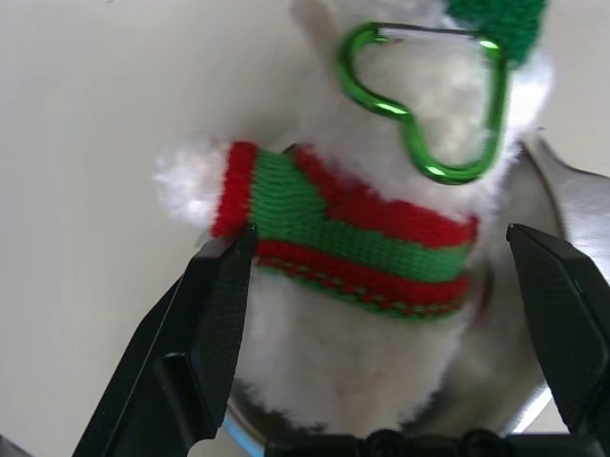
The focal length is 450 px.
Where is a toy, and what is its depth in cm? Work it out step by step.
Location: (364, 297)
Opposite edges: (262, 406), (394, 3)
Size in pixels = sqrt((394 - 262)**2 + (406 - 3)**2) = 424 px
Actual size ~ 11.9 cm
Distance = focal length * actual size / size in pixels = 450 * 11.9 / 424 = 12.6 cm
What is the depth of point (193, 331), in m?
0.07
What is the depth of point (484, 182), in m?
0.11
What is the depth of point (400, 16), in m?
0.11
